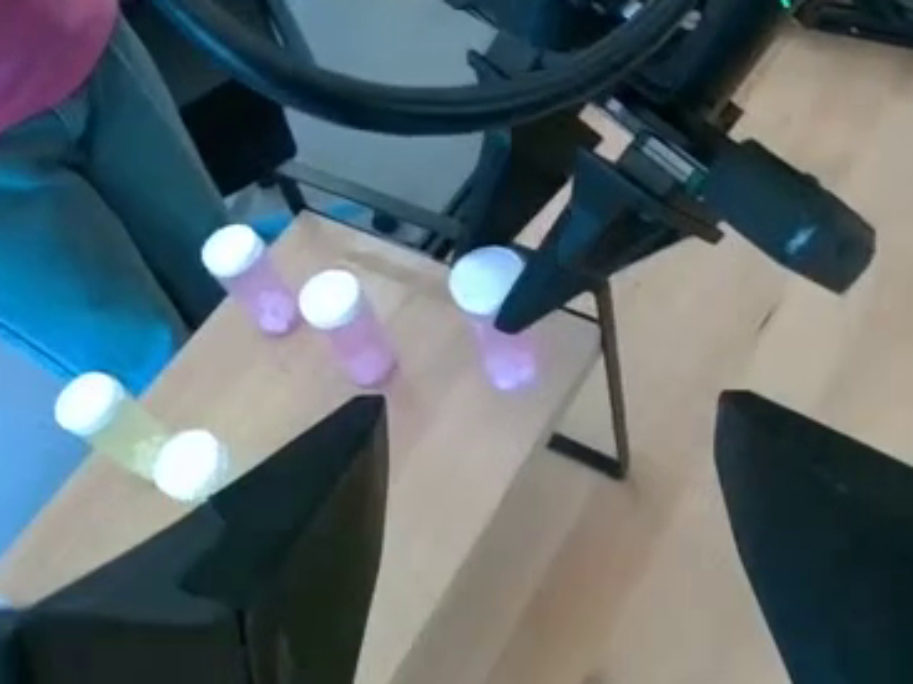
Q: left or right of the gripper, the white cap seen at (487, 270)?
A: left
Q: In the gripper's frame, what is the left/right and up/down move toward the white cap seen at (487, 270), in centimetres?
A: left 1.1 cm / down 3.8 cm
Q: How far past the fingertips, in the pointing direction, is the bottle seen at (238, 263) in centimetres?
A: about 25.6 cm
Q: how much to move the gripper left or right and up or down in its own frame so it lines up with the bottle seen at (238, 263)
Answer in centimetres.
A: left 12.5 cm / down 6.3 cm
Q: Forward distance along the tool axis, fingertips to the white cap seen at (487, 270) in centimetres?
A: about 17.3 cm
